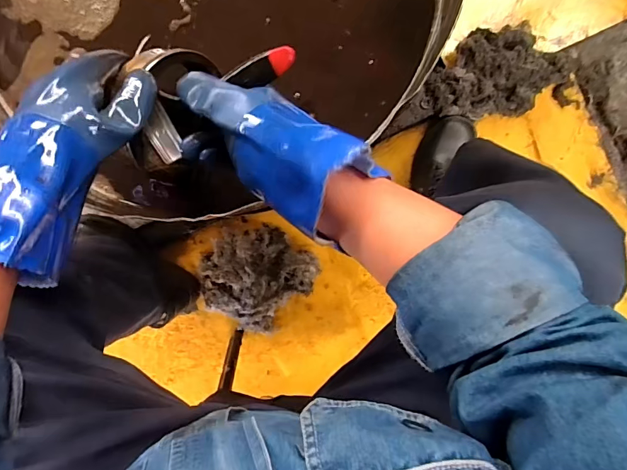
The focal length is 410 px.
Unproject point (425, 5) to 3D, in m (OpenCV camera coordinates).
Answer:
(0.119, -0.245, 0.434)

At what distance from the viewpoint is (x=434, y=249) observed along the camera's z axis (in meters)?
0.263

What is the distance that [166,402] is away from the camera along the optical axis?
17.38 inches

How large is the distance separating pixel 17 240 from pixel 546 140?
29.77 inches

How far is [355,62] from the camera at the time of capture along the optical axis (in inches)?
17.35

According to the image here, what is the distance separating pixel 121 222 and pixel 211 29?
1.360ft

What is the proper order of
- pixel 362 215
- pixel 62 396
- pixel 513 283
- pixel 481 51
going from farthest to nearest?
pixel 481 51 > pixel 62 396 > pixel 362 215 > pixel 513 283

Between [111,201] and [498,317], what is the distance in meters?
0.423

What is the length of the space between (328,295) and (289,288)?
0.081 metres

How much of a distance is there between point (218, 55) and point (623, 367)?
435 millimetres

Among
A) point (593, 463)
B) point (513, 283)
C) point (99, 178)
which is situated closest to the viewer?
point (593, 463)

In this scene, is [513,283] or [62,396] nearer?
[513,283]

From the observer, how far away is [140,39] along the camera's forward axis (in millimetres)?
441

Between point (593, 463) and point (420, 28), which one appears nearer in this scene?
point (593, 463)

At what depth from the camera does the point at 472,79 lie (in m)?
0.681

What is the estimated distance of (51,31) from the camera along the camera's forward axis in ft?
1.442

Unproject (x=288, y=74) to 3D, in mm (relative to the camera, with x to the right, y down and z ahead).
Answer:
(-29, -179, 446)

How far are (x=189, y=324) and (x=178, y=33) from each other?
0.530 m

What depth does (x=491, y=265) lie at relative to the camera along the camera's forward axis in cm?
24.8

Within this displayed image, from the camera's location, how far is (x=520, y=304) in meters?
0.241

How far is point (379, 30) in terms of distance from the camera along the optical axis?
0.437m

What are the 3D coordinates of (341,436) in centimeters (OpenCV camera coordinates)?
(1.3, 10.0, 21.0)

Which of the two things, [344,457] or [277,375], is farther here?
[277,375]
